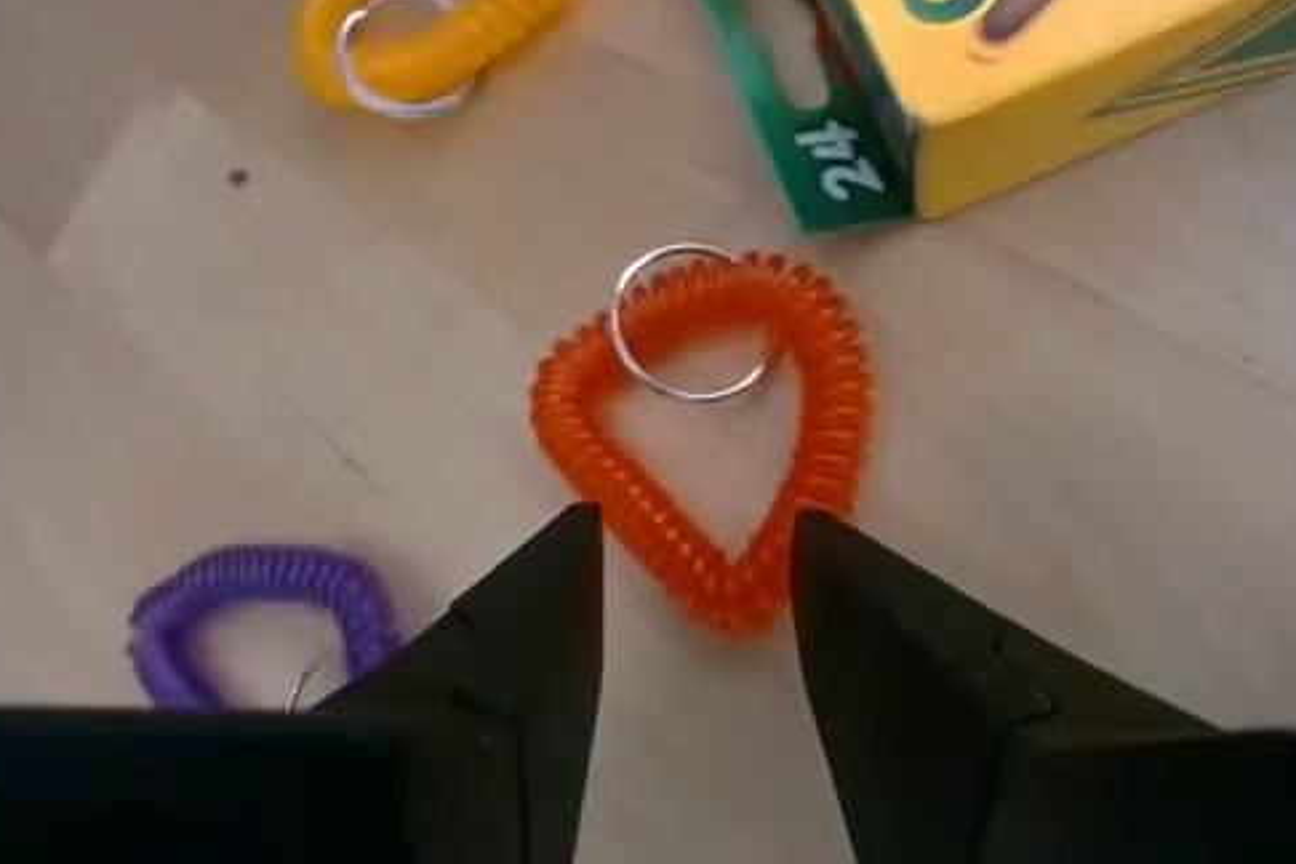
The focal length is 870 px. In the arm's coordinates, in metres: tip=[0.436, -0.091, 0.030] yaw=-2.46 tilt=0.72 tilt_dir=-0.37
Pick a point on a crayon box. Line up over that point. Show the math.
Crayon box: pixel (1084, 25)
Going straight down, the gripper lands at: (701, 548)
Gap right in the image ≈ 0.051 m
Gap up in the image ≈ 0.053 m
Image right, in the arm's axes = (cos(yaw), sin(yaw)) = (cos(-2.46), sin(-2.46)) = (-0.777, -0.630)
Image up, in the arm's axes = (-sin(yaw), cos(yaw)) = (0.630, -0.777)
Move = gap right × image right + gap up × image up = 0.051 × (-0.777, -0.630) + 0.053 × (0.630, -0.777) = (-0.006, -0.073) m
Target = tip + move = (0.436, -0.091) + (-0.006, -0.073) = (0.430, -0.164) m
Distance to move = √((-0.006)² + (-0.073)²) = 0.073 m
Lined up before the move (within 0.02 m)? 0.073 ≥ 0.02, so no
